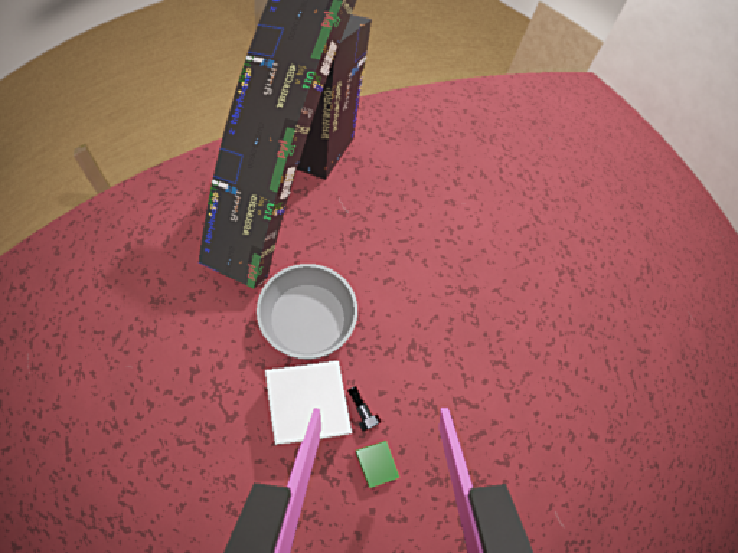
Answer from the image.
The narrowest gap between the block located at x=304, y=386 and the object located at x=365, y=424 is 0.4 cm.
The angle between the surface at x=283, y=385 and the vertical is 90°.
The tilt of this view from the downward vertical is 28°.
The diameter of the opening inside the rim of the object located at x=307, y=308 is 6.4 cm.
